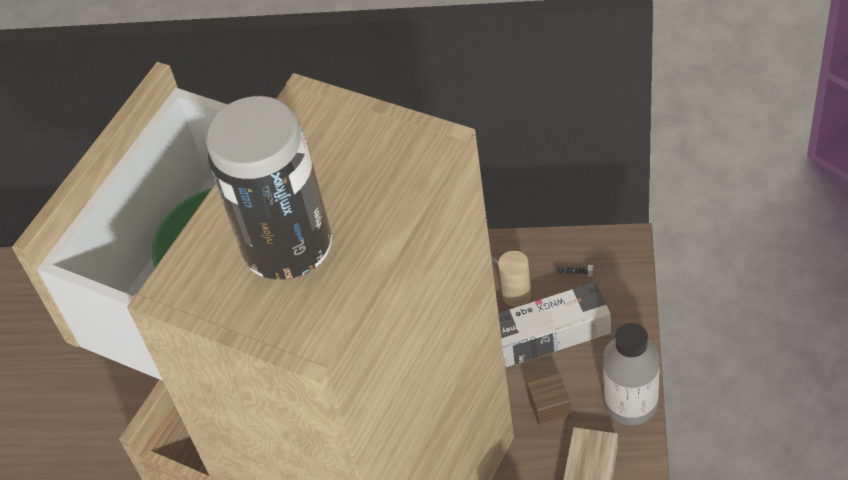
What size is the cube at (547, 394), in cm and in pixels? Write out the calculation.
Physical size ≈ 4.4 cm
Edges: (542, 378), (555, 421)
Size in pixels = √((555 − 542)² + (421 − 378)²) = 45 px
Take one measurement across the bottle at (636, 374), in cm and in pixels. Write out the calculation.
Physical size ≈ 5.0 cm
Edges: (604, 374), (658, 374)
Size in pixels = 658 − 604 = 54 px
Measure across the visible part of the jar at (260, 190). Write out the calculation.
Physical size ≈ 6.3 cm
Edges: (223, 203), (315, 172)
Size in pixels = √((315 − 223)² + (203 − 172)²) = 97 px
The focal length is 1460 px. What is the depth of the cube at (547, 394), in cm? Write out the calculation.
Depth = focal length × physical size / size in pixels = 1460 × 4.4 / 45 = 142.8 cm
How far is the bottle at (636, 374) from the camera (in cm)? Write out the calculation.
Depth = focal length × physical size / size in pixels = 1460 × 5.0 / 54 = 135.2 cm
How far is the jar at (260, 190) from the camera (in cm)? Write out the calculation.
Depth = focal length × physical size / size in pixels = 1460 × 6.3 / 97 = 94.8 cm
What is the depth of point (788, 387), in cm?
236.3
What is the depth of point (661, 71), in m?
2.796
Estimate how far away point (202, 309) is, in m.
1.006
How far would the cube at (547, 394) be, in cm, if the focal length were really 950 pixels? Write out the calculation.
Depth = focal length × physical size / size in pixels = 950 × 4.4 / 45 = 92.9 cm
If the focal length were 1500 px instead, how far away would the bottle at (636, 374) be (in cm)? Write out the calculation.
Depth = focal length × physical size / size in pixels = 1500 × 5.0 / 54 = 138.9 cm
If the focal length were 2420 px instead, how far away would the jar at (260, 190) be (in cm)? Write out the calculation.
Depth = focal length × physical size / size in pixels = 2420 × 6.3 / 97 = 157.2 cm
